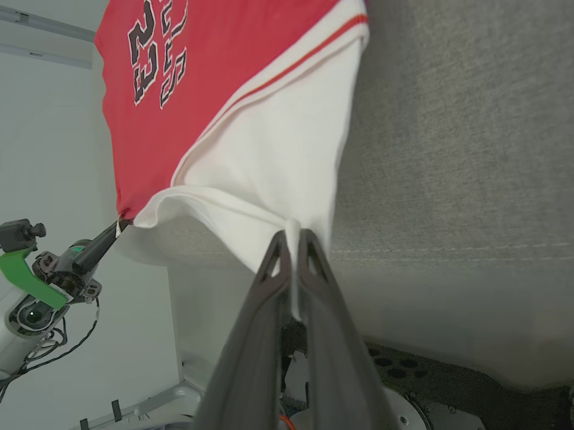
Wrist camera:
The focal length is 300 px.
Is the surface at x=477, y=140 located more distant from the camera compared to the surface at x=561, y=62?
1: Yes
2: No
1
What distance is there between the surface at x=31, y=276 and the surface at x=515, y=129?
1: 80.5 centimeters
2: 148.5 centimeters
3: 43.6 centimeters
3
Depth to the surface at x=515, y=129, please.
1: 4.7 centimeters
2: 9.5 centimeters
2
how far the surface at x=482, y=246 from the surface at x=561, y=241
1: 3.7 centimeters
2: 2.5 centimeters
2
